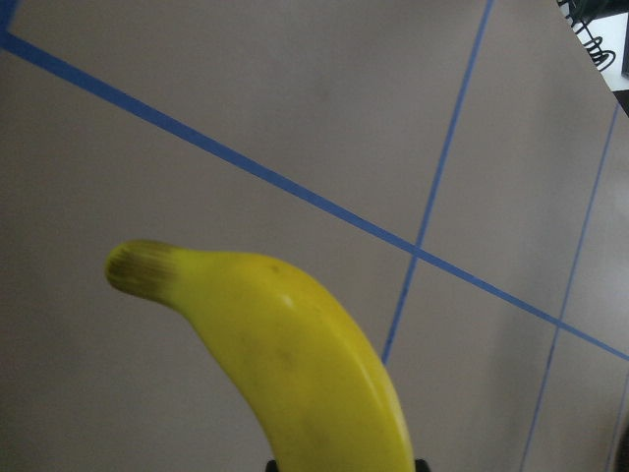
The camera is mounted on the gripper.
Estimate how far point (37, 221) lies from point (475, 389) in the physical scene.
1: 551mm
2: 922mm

1

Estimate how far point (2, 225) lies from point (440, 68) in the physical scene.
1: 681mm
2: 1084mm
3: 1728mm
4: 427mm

4

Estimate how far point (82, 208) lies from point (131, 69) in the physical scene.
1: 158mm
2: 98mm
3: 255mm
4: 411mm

2

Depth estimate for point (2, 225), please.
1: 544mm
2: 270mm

2

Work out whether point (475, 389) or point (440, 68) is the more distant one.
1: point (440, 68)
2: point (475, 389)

2

